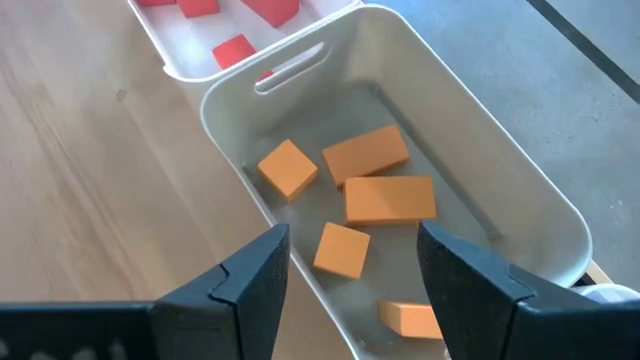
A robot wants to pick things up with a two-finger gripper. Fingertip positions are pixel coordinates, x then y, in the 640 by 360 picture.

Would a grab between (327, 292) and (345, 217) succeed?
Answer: No

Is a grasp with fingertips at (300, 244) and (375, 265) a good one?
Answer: Yes

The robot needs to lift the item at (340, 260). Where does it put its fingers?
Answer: [[303, 243], [373, 264]]

